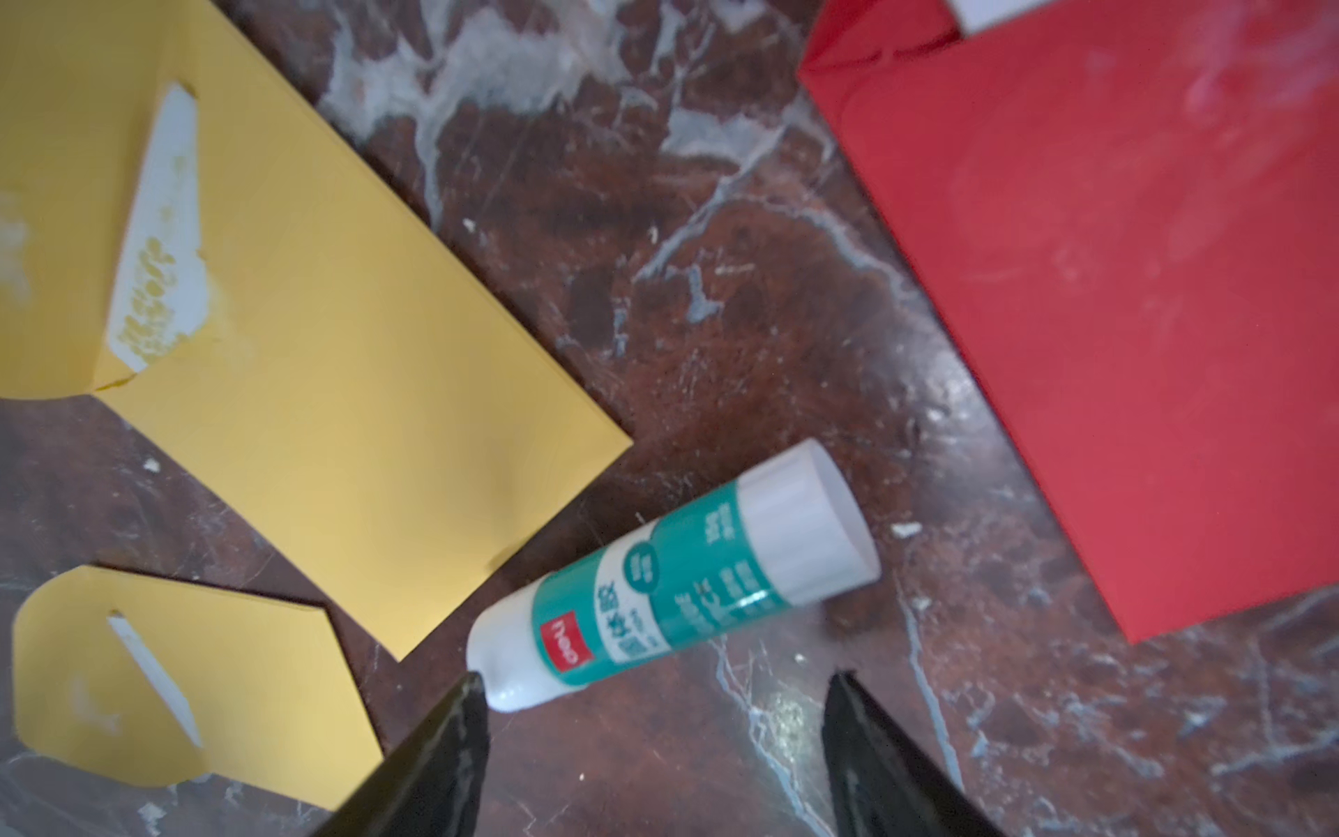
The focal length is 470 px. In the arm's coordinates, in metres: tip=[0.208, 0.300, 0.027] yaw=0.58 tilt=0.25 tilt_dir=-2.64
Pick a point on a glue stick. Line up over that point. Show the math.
Glue stick: pixel (670, 576)
Going straight down, the gripper lands at: (677, 612)
Gap right in the image ~ 0.003 m
Gap up in the image ~ 0.028 m
Image right, in the arm's axes = (cos(yaw), sin(yaw)) = (cos(0.58), sin(0.58)) = (0.836, 0.548)
Image up, in the arm's axes = (-sin(yaw), cos(yaw)) = (-0.548, 0.836)
Move = gap right * image right + gap up * image up = 0.003 * (0.836, 0.548) + 0.028 * (-0.548, 0.836) = (-0.013, 0.025) m
Goal = tip + move = (0.208, 0.300) + (-0.013, 0.025) = (0.195, 0.325) m
Distance to move = sqrt((-0.013)**2 + 0.025**2) = 0.028 m
Lined up before the move (within 0.02 m)? 0.028 >= 0.02, so no
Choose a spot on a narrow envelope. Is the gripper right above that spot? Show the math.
Narrow envelope: pixel (326, 347)
Going straight down, the gripper lands at: (677, 612)
Gap right in the image ~ -0.081 m
Gap up in the image ~ 0.055 m
Image right, in the arm's axes = (cos(yaw), sin(yaw)) = (cos(0.58), sin(0.58)) = (0.836, 0.548)
Image up, in the arm's axes = (-sin(yaw), cos(yaw)) = (-0.548, 0.836)
Move = gap right * image right + gap up * image up = -0.081 * (0.836, 0.548) + 0.055 * (-0.548, 0.836) = (-0.098, 0.002) m
Goal = tip + move = (0.208, 0.300) + (-0.098, 0.002) = (0.110, 0.302) m
Distance to move = sqrt((-0.098)**2 + 0.002**2) = 0.098 m
Lined up (within 0.02 m)? 0.098 >= 0.02, so no
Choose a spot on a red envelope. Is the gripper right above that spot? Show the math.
Red envelope: pixel (1086, 290)
Going straight down, the gripper lands at: (677, 612)
Gap right in the image ~ 0.058 m
Gap up in the image ~ 0.073 m
Image right, in the arm's axes = (cos(yaw), sin(yaw)) = (cos(0.58), sin(0.58)) = (0.836, 0.548)
Image up, in the arm's axes = (-sin(yaw), cos(yaw)) = (-0.548, 0.836)
Move = gap right * image right + gap up * image up = 0.058 * (0.836, 0.548) + 0.073 * (-0.548, 0.836) = (0.008, 0.093) m
Goal = tip + move = (0.208, 0.300) + (0.008, 0.093) = (0.216, 0.393) m
Distance to move = sqrt(0.008**2 + 0.093**2) = 0.093 m
Lined up (within 0.02 m)? 0.093 >= 0.02, so no
